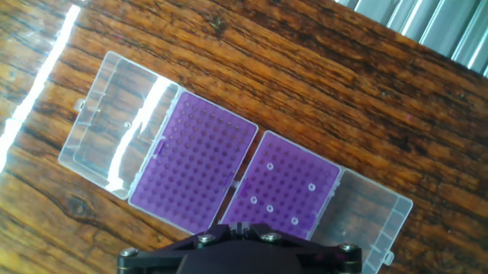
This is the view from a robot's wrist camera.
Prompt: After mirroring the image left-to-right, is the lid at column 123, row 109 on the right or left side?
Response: Right.

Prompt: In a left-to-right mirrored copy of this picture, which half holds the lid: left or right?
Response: Right.

